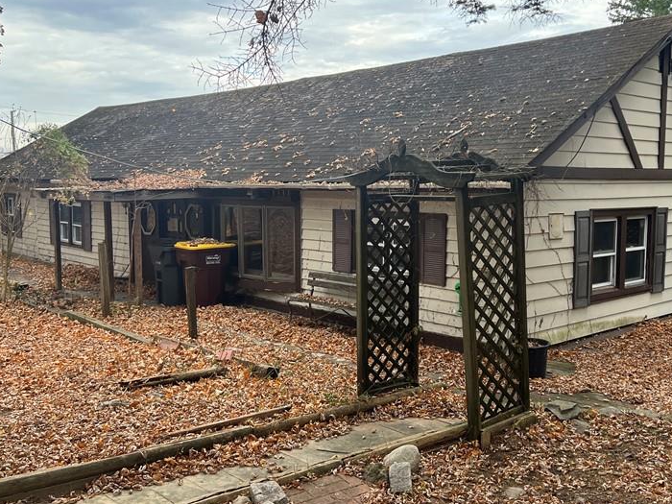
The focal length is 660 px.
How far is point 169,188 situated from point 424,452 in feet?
30.9

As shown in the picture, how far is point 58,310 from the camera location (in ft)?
42.2

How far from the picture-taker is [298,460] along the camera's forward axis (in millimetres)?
5614

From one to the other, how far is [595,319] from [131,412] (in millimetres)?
7690

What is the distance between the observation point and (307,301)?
1217 cm

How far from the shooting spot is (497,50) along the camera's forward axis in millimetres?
13745

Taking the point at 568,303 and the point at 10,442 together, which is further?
the point at 568,303

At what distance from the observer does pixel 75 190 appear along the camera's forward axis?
14935mm

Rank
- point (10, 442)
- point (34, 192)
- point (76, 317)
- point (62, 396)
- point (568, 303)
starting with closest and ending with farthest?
1. point (10, 442)
2. point (62, 396)
3. point (568, 303)
4. point (76, 317)
5. point (34, 192)

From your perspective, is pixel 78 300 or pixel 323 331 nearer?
pixel 323 331

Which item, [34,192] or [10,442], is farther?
[34,192]

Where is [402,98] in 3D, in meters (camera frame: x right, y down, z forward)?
(1.40, -3.22, 13.66)

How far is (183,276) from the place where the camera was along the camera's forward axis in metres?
14.0

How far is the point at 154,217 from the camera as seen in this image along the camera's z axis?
15763 millimetres

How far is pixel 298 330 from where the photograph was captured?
37.8ft

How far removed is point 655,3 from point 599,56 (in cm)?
895

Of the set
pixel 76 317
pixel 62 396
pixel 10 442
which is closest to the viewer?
pixel 10 442

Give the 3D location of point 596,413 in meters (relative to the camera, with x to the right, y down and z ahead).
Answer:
(2.87, 1.77, 7.07)

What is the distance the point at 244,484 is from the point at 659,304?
9829 millimetres

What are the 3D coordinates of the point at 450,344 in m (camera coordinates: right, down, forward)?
(1.79, 1.43, 10.16)

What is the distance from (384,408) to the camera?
7.05 metres

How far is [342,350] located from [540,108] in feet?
16.3

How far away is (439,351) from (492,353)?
370cm
